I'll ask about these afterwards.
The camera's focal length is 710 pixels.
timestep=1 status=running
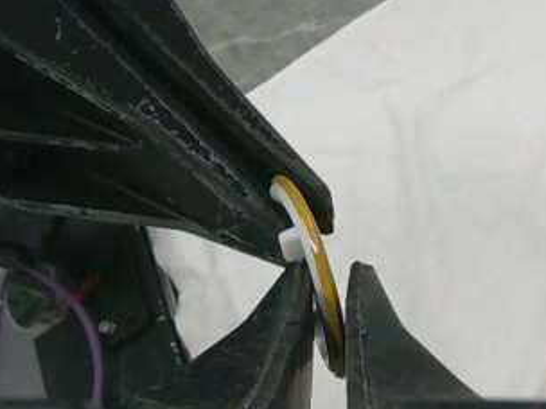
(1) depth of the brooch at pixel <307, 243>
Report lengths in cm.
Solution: 14.4cm
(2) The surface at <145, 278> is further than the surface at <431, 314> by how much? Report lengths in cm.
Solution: 11.9cm
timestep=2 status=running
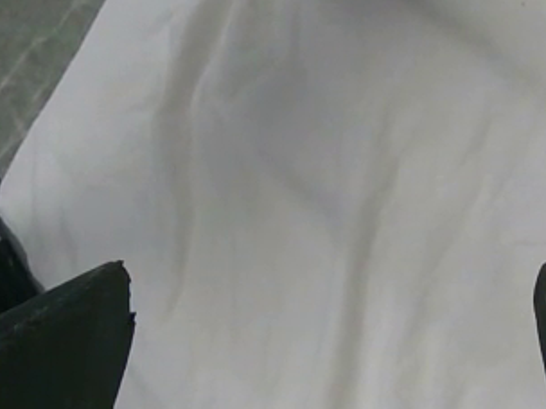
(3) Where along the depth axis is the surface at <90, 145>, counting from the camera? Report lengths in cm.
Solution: 54.9cm
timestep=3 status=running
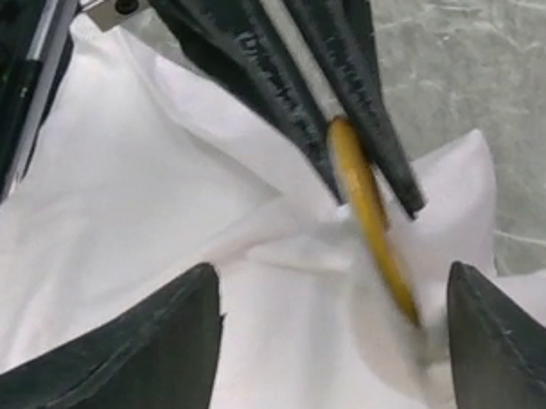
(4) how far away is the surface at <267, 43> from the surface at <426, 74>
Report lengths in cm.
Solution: 28.9cm
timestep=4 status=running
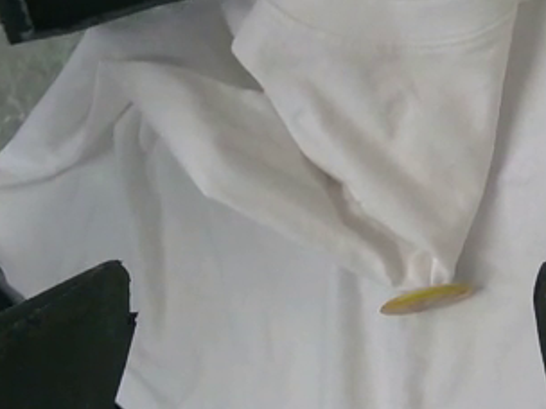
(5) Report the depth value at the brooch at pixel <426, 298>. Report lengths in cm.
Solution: 30.9cm
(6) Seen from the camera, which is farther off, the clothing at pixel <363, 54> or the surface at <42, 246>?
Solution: The surface at <42, 246>
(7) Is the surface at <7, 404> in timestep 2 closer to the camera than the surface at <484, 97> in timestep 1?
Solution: Yes
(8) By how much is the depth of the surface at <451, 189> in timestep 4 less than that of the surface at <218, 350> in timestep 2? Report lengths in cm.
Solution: 13.5cm
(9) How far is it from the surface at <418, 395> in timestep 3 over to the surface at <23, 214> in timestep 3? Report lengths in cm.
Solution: 27.8cm
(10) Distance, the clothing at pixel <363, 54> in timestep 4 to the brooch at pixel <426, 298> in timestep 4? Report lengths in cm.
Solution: 11.0cm
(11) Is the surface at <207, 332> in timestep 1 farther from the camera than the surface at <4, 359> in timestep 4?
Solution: Yes
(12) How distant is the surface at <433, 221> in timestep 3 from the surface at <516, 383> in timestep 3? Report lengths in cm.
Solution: 27.7cm
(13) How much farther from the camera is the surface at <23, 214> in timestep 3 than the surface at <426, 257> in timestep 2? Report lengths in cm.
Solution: 11.9cm
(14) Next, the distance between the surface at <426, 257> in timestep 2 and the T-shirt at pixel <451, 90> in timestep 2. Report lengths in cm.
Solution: 8.5cm
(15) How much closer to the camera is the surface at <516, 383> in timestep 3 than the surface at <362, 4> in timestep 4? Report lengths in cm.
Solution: 20.2cm
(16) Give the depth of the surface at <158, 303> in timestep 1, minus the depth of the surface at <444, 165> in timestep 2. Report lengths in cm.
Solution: 22.6cm
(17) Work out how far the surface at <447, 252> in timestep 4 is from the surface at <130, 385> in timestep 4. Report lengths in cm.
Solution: 27.4cm
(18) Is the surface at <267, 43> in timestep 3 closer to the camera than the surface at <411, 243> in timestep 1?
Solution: Yes
